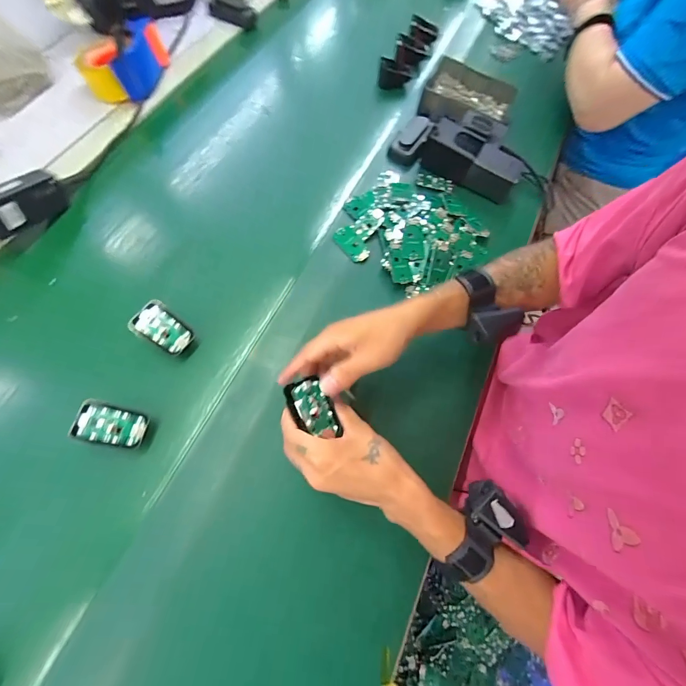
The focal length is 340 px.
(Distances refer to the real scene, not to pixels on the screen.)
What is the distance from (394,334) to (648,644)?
0.279 m

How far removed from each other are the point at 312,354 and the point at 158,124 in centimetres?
56.1

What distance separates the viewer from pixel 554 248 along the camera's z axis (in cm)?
38.7

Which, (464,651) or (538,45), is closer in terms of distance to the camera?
(464,651)

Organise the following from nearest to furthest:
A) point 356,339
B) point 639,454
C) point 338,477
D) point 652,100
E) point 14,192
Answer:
point 639,454
point 338,477
point 356,339
point 14,192
point 652,100

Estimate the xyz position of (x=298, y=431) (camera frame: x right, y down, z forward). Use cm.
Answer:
(-4.3, 8.6, 32.7)

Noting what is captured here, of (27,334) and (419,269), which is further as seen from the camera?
(27,334)

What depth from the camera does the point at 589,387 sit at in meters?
0.275

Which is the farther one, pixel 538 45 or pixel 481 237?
pixel 538 45

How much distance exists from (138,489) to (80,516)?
0.279 feet

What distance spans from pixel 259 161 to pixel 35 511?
3.646 ft

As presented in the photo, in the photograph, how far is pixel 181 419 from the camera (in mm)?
739

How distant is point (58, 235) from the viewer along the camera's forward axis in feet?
1.912

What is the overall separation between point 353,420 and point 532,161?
66.6cm

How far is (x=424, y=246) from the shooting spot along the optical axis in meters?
0.505

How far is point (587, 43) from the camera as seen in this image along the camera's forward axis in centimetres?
59.7

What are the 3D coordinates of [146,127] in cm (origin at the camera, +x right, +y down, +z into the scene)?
(-34.2, -37.5, 58.7)

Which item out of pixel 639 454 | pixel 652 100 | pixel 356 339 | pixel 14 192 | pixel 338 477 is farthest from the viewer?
pixel 652 100

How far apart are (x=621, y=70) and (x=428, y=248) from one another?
1.571ft

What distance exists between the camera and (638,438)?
22.7 centimetres

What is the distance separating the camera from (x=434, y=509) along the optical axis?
311mm

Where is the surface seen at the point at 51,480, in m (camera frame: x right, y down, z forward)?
(-0.479, 0.226, 0.553)

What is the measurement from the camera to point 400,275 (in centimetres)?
48.9
